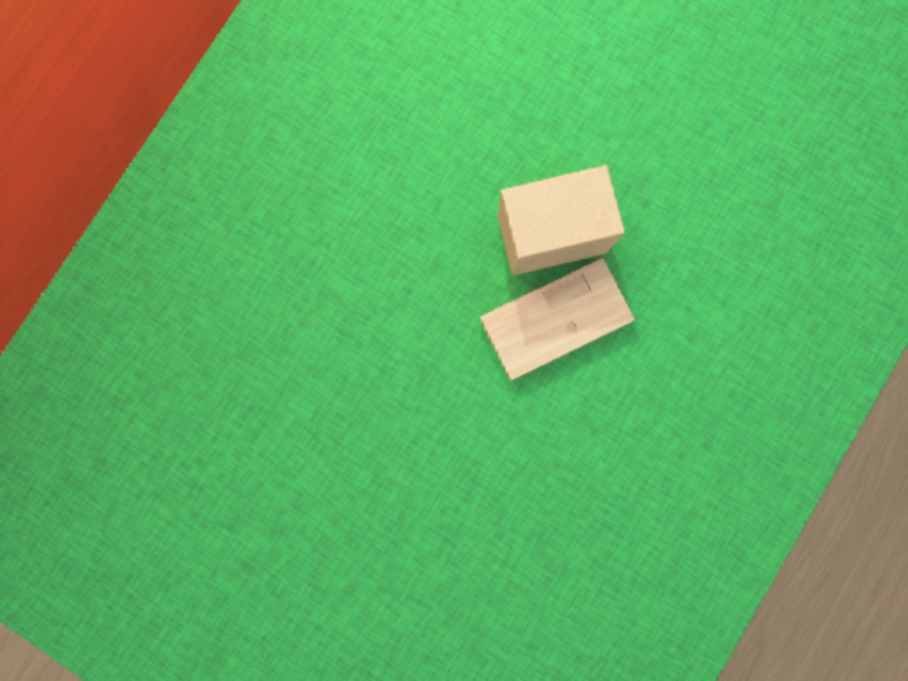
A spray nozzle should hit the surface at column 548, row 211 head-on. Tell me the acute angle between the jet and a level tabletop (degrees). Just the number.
90

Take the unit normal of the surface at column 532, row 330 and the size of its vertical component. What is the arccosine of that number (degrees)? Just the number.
0

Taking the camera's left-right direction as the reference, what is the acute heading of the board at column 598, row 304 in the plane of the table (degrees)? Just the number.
26

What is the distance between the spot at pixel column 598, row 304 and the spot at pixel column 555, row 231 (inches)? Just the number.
3.4

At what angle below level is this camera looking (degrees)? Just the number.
85

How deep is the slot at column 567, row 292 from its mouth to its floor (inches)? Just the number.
0.2

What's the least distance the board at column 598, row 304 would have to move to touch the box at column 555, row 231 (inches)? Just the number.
0.2

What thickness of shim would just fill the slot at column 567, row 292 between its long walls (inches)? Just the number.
0.7

